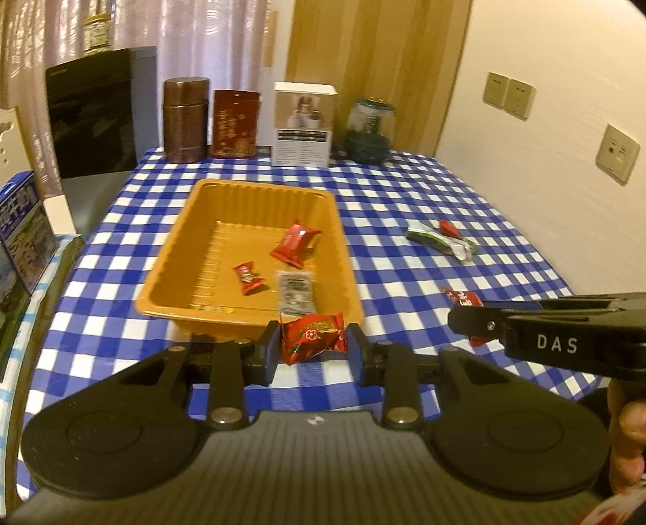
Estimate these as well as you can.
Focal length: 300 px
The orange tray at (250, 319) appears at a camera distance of 26 centimeters.
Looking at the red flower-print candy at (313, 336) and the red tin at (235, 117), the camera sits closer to the red flower-print candy.
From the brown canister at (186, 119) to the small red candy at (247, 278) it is 44 centimeters.
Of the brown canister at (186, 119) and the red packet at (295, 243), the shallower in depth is the red packet.
